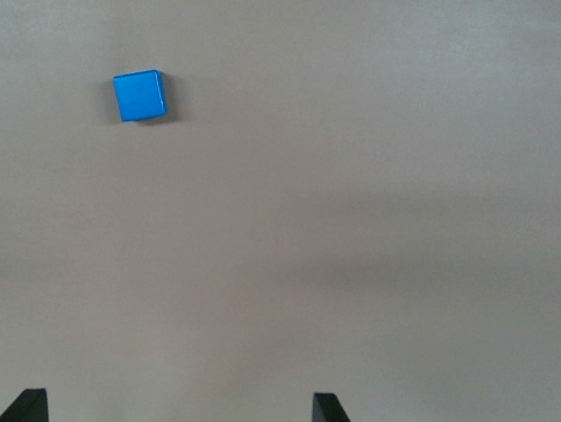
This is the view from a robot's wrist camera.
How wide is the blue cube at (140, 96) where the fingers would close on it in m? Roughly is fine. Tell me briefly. I'd estimate 0.05 metres.
